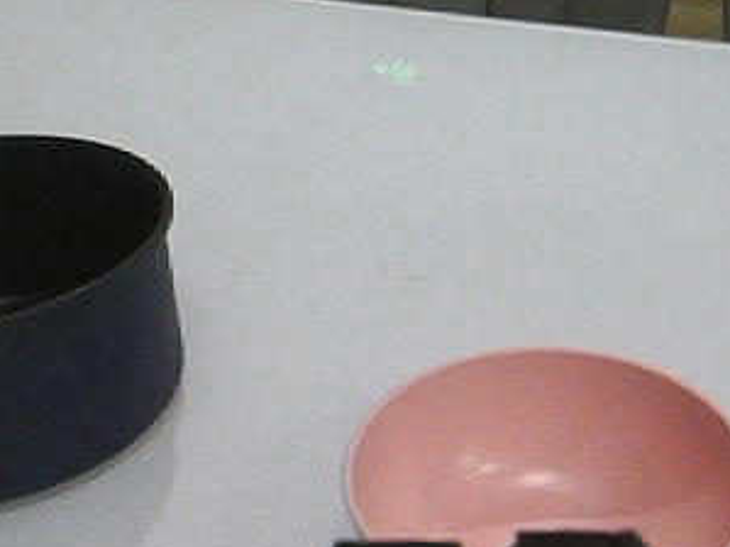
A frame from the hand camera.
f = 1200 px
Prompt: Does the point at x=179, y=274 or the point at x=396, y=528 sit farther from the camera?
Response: point at x=179, y=274

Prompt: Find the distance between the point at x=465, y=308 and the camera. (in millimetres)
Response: 580

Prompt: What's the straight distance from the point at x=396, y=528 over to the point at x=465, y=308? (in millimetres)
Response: 190

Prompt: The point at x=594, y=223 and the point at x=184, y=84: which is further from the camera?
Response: point at x=184, y=84

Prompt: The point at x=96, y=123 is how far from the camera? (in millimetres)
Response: 798

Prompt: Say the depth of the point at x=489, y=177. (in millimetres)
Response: 704

